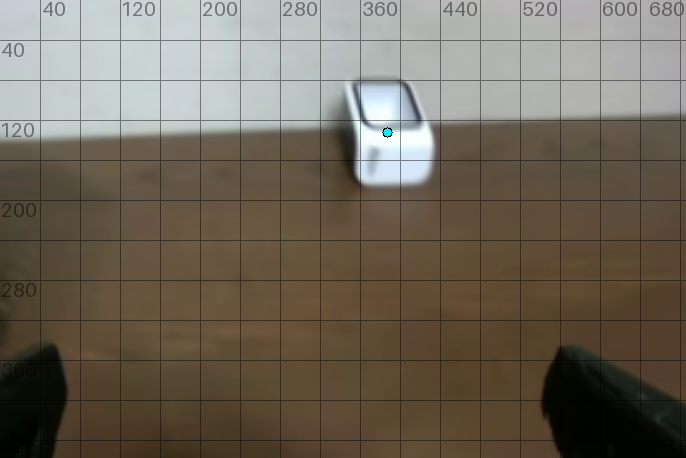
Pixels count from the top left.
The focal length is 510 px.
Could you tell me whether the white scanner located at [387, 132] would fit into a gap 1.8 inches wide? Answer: Nope
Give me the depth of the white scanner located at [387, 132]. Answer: 21.3 inches
